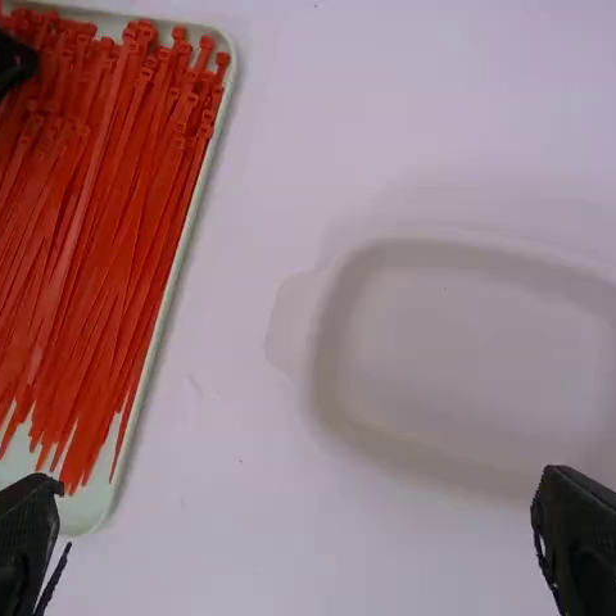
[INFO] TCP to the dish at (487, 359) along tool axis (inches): 7.7
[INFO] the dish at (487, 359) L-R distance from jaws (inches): right 4.6
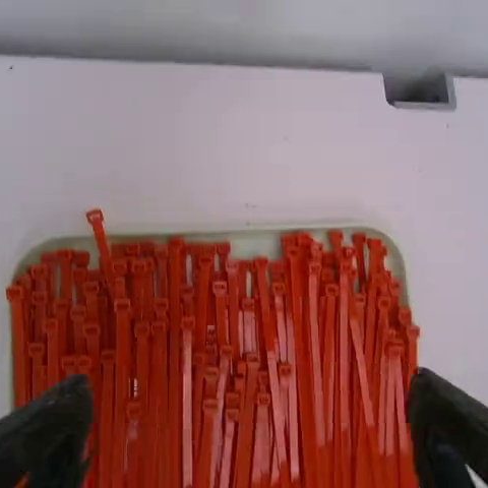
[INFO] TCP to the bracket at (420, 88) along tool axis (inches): 12.2
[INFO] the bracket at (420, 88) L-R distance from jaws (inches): right 6.0
